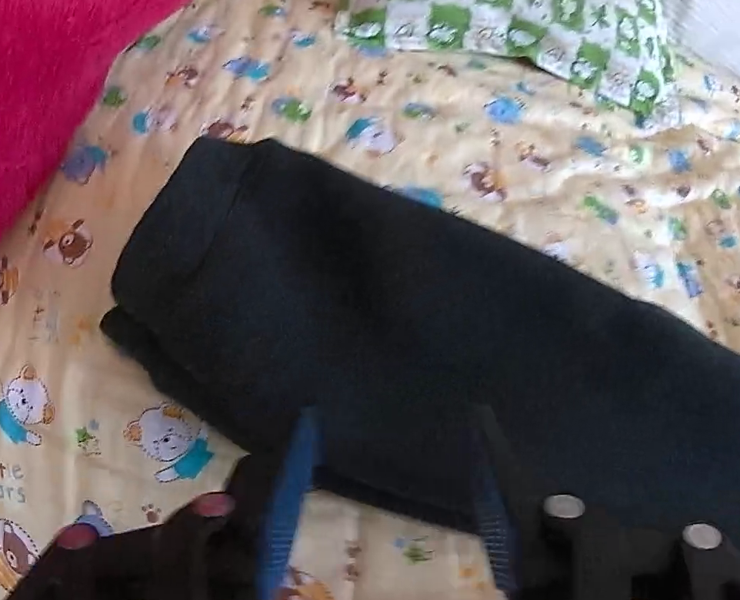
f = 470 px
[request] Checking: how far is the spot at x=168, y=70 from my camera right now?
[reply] Approximately 29.0 centimetres.
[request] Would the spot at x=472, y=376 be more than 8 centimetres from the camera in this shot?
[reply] Yes.
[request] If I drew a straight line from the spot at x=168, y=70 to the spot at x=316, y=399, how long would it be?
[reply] Approximately 26.6 centimetres.
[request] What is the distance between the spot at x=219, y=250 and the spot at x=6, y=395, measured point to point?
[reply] Approximately 12.0 centimetres.
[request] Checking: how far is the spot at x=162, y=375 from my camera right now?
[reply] Approximately 17.7 centimetres.
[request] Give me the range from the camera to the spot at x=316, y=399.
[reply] Approximately 16.7 centimetres.
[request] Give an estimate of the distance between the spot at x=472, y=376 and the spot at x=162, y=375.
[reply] Approximately 12.3 centimetres.
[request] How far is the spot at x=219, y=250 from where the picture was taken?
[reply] Approximately 17.4 centimetres.
